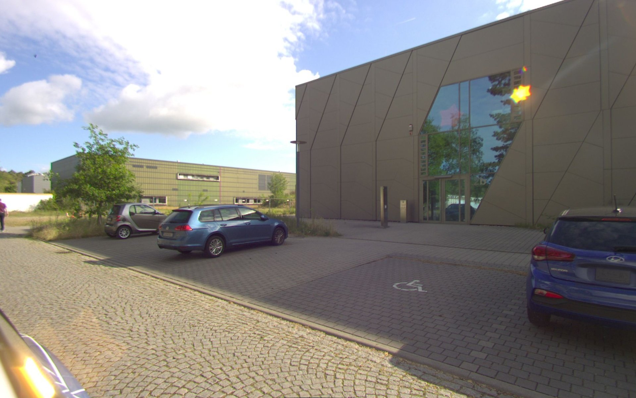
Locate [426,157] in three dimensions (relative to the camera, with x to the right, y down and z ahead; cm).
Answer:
(640, -224, 1861)

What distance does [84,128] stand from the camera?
56.8 feet

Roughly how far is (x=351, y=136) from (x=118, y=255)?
15438mm

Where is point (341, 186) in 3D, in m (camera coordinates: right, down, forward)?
(1.93, -0.72, 22.42)

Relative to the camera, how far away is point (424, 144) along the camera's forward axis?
18658 millimetres

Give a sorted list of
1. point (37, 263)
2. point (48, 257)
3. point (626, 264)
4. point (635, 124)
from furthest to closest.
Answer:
point (635, 124)
point (48, 257)
point (37, 263)
point (626, 264)

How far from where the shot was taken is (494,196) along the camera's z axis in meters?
16.3

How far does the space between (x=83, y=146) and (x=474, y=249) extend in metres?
19.2

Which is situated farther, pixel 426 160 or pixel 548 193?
pixel 426 160

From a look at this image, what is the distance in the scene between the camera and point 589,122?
14.0 meters

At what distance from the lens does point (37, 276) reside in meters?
7.14

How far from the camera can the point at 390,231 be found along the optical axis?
15.4 metres

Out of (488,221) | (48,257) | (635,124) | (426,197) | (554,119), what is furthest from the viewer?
(426,197)

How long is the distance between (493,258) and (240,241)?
7.05 m

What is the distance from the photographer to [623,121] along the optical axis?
1331 centimetres

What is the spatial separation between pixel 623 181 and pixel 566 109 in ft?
11.9

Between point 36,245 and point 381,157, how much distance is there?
17462 millimetres

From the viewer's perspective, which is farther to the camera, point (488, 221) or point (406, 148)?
point (406, 148)

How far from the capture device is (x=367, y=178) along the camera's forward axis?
829 inches

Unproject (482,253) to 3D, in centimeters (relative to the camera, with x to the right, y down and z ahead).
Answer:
(467, 150, 910)

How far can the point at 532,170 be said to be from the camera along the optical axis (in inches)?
601

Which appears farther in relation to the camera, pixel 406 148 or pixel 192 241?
pixel 406 148

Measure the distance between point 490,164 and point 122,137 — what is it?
112ft
